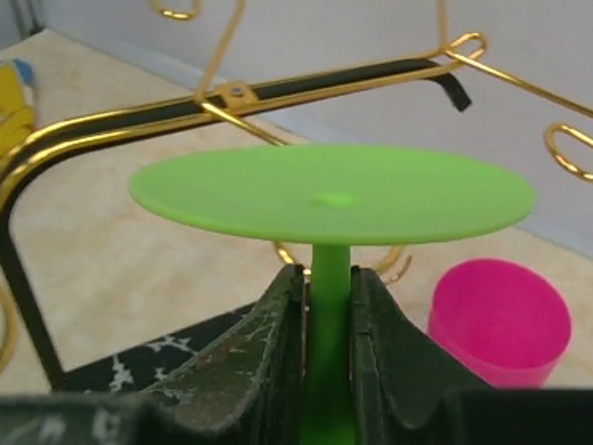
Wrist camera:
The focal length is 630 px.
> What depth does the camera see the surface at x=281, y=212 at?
About 4.4 inches
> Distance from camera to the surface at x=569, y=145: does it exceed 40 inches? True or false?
False
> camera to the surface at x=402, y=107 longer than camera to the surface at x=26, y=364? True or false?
True
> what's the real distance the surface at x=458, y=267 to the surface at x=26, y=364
About 14.1 inches
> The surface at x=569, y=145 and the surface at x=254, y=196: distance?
About 21.6 inches
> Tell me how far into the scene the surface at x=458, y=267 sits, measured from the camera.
About 15.3 inches
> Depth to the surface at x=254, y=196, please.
About 4.6 inches
